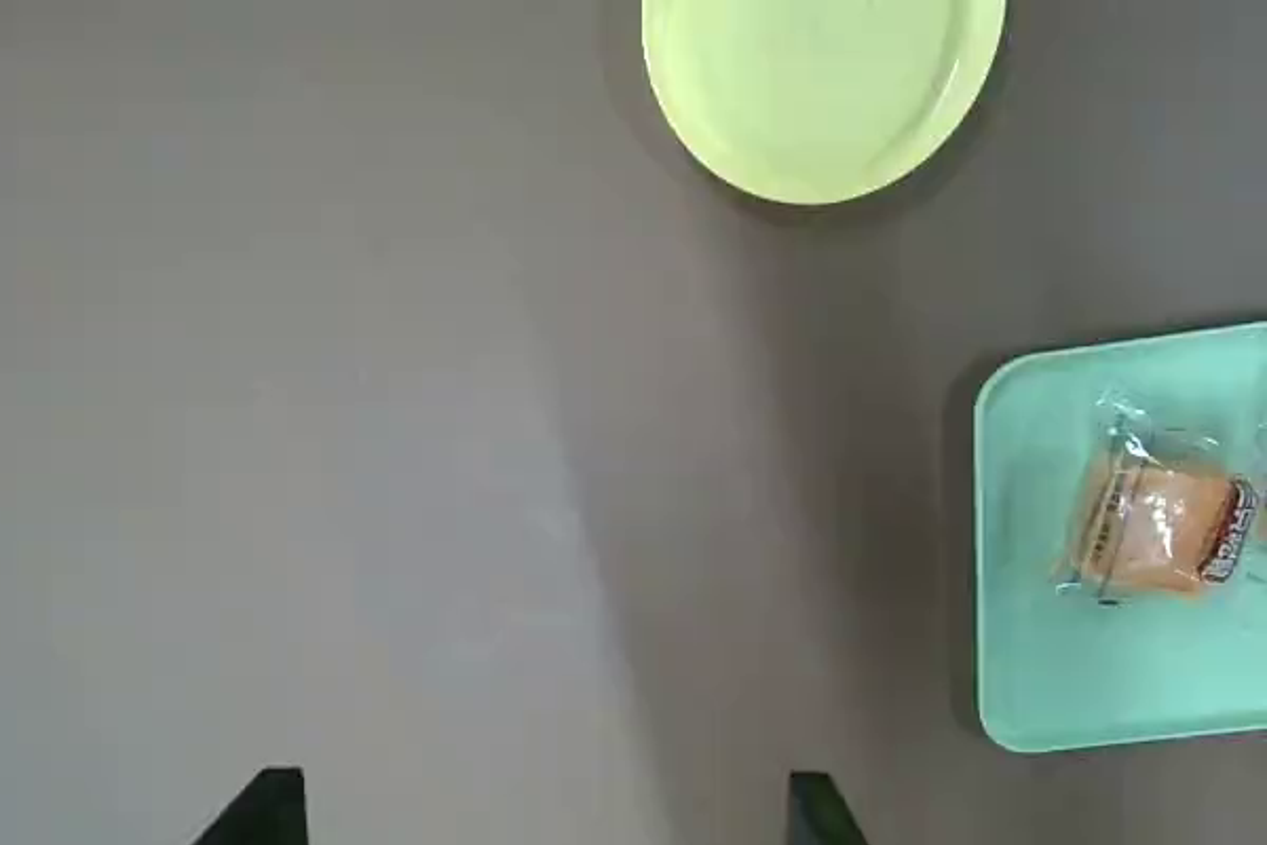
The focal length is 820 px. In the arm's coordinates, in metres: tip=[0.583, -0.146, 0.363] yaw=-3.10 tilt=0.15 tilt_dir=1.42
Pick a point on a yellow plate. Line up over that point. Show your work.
Yellow plate: at (805, 100)
Spot straight below the gripper: (608, 441)
Error right in the image ≈ 0.109 m
Error up in the image ≈ 0.191 m
Image right, in the arm's axes = (cos(yaw), sin(yaw)) = (cos(-3.10), sin(-3.10)) = (-0.999, -0.042)
Image up, in the arm's axes = (-sin(yaw), cos(yaw)) = (0.042, -0.999)
Move = error right · image right + error up · image up = 0.109 · (-0.999, -0.042) + 0.191 · (0.042, -0.999) = (-0.101, -0.195) m
New position = tip + move = (0.583, -0.146) + (-0.101, -0.195) = (0.482, -0.341) m
Length of the move = √((-0.101)² + (-0.195)²) = 0.220 m
Lined up to begin with (within 0.02 m)? 0.220 ≥ 0.02, so no
